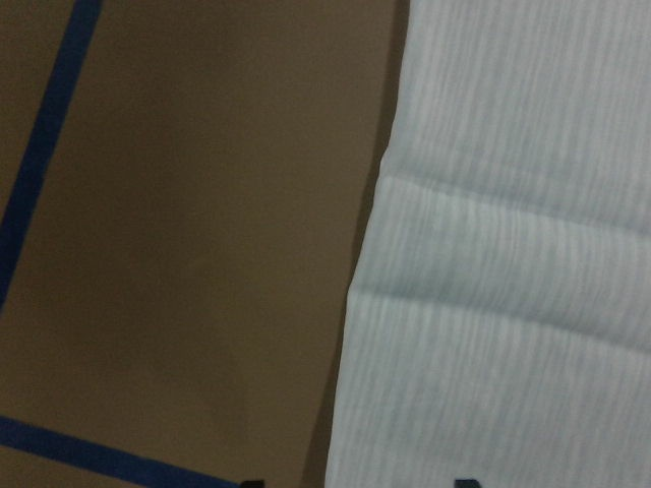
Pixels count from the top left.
From where this photo was taken, how far away is the spot at pixel (519, 19)? A rough figure will do. Tell me briefly.

About 178 mm from the camera.

From where this photo was taken, how far away is the spot at pixel (397, 391)? A rough figure will do. Tell me briefly.

About 168 mm from the camera.

From where this photo was taken, how far away is the spot at pixel (436, 239)? A rough figure will do. Tell me briefly.

About 170 mm from the camera.

From where this photo was taken, how far away is the spot at pixel (58, 42)? A rough figure will do. Tell me briefly.

About 172 mm from the camera.

From where this photo was taken, how far away is the spot at pixel (311, 414)? A rough figure will do. Tell me briefly.

About 169 mm from the camera.

From where this photo was taken, how far away is the spot at pixel (268, 442)? A rough figure will do. Tell me briefly.

About 168 mm from the camera.

